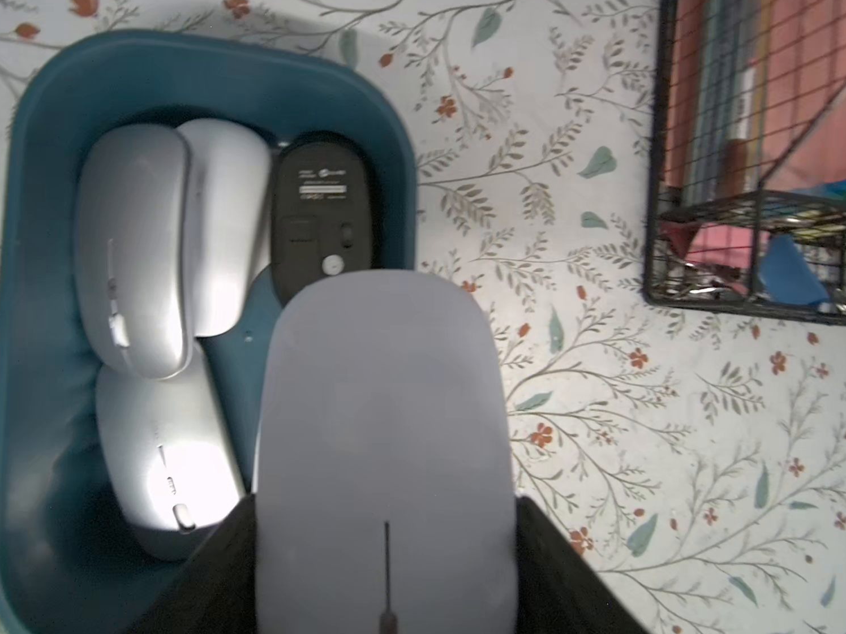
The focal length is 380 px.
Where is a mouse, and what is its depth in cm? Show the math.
Pixel: (385, 414)
Endpoints: (257, 457), (510, 457)
Span in the image = 510 - 257 = 253 px
Actual span: about 5.4 cm
Depth = focal length * actual span / span in the image = 380 * 5.4 / 253 = 8.1 cm
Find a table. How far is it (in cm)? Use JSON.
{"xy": [687, 448], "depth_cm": 28.2}
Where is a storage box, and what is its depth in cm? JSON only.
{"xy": [12, 389], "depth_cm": 14.6}
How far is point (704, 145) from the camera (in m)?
0.26
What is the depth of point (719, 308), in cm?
27.0
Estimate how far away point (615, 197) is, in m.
0.27
